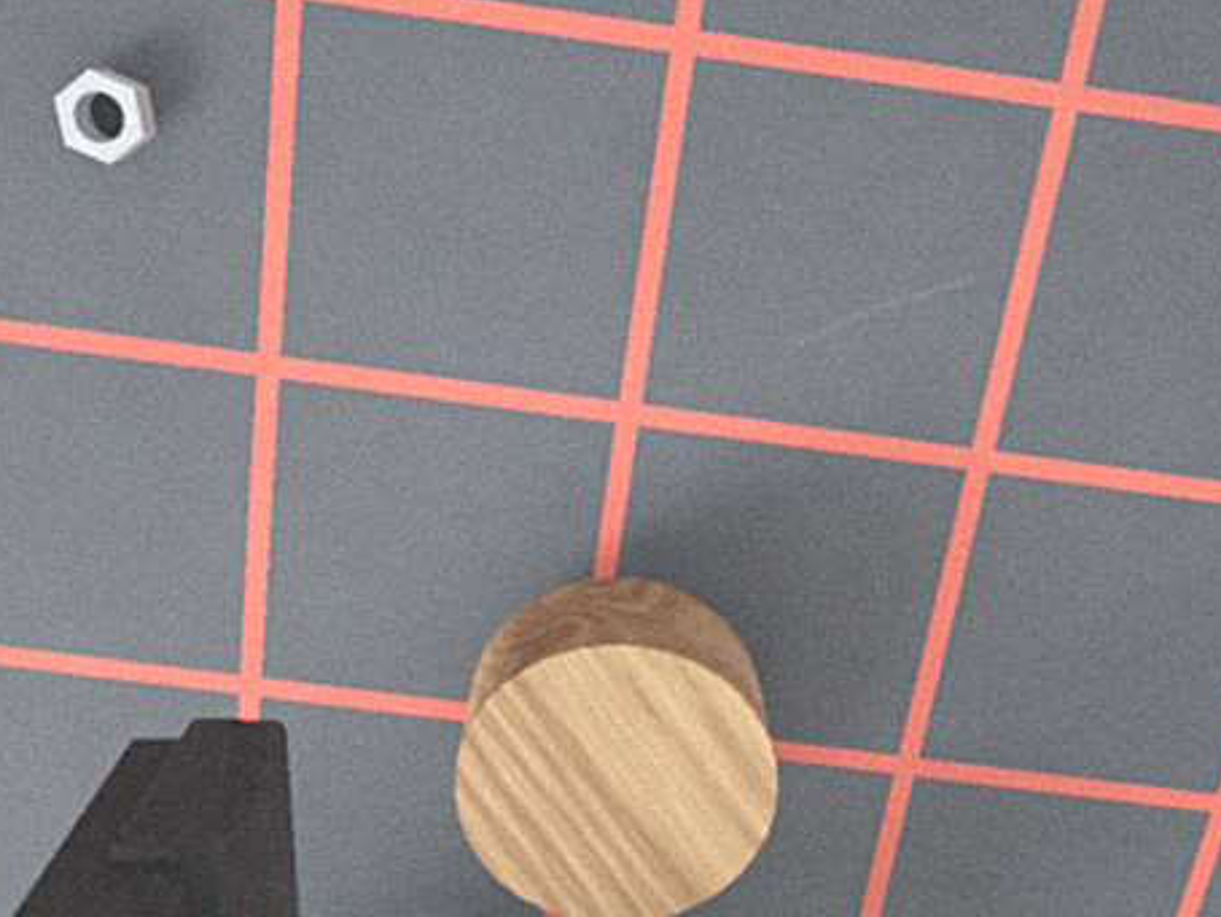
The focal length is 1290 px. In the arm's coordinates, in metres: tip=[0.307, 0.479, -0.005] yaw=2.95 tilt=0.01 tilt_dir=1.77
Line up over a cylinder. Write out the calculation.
Cylinder: pixel (617, 751)
Going straight down, the gripper lands at: (724, 461)
Offset right in the picture ~ -0.014 m
Offset up in the picture ~ -0.033 m
Picture right, in the arm's axes = (cos(yaw), sin(yaw)) = (cos(2.95), sin(2.95)) = (-0.982, 0.190)
Picture up, in the arm's axes = (-sin(yaw), cos(yaw)) = (-0.190, -0.982)
Move = offset right * picture right + offset up * picture up = -0.014 * (-0.982, 0.190) + (-0.033) * (-0.190, -0.982) = (0.020, 0.030) m
New position = tip + move = (0.307, 0.479) + (0.020, 0.030) = (0.327, 0.509) m
Distance to move = sqrt(0.020**2 + 0.030**2) = 0.036 m
Lined up before the move (within 0.02 m)? 0.036 >= 0.02, so no
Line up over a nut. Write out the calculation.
Nut: pixel (82, 119)
Going straight down, the gripper lands at: (724, 461)
Offset right in the picture ~ -0.081 m
Offset up in the picture ~ 0.043 m
Picture right, in the arm's axes = (cos(yaw), sin(yaw)) = (cos(2.95), sin(2.95)) = (-0.982, 0.190)
Picture up, in the arm's axes = (-sin(yaw), cos(yaw)) = (-0.190, -0.982)
Move = offset right * picture right + offset up * picture up = -0.081 * (-0.982, 0.190) + 0.043 * (-0.190, -0.982) = (0.071, -0.058) m
New position = tip + move = (0.307, 0.479) + (0.071, -0.058) = (0.378, 0.421) m
Distance to move = sqrt(0.071**2 + (-0.058)**2) = 0.092 m
Lined up before the move (within 0.02 m)? 0.092 >= 0.02, so no
